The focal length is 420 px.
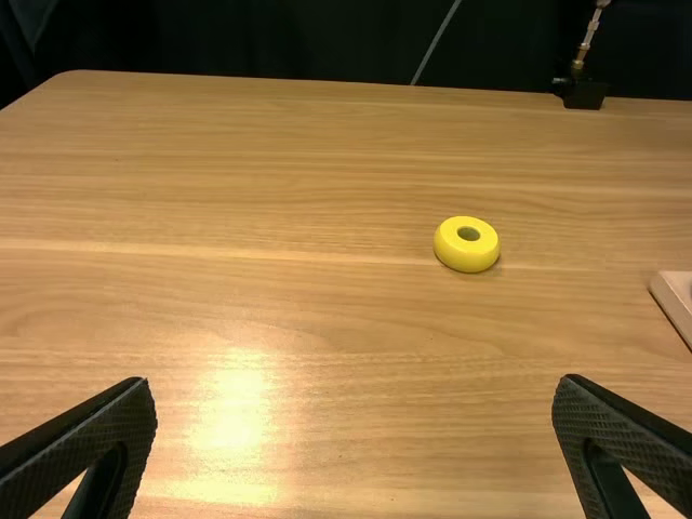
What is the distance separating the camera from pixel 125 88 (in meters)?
0.533

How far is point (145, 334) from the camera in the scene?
25.6cm

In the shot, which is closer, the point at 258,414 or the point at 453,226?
the point at 258,414

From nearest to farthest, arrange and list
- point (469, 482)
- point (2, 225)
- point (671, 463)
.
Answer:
point (671, 463), point (469, 482), point (2, 225)

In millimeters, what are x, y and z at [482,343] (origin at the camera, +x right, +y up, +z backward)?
(82, -53, -261)

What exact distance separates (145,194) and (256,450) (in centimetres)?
25.4

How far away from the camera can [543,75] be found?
66.6 cm

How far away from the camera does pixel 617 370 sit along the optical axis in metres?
0.250

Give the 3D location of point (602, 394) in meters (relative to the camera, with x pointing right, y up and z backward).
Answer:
(0.044, -0.024, -0.073)

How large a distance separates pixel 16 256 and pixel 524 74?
2.314ft

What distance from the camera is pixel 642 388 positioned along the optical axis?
241 millimetres

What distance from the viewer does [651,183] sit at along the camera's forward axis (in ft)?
1.350

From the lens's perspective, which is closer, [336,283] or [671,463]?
[671,463]

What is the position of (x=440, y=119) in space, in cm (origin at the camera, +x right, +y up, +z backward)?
(10.7, 16.3, -49.9)

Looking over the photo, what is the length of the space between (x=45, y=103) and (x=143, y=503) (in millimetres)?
498

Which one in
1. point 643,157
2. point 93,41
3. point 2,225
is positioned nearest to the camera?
point 2,225

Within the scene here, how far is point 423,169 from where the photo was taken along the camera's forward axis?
0.412m

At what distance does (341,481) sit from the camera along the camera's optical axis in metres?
0.198

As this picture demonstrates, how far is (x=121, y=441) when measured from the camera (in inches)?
2.76

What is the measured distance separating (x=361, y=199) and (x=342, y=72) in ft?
1.327

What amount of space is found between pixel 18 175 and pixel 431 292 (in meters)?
0.379

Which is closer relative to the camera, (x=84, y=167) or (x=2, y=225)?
(x=2, y=225)

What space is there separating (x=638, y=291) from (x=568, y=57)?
1.408 ft
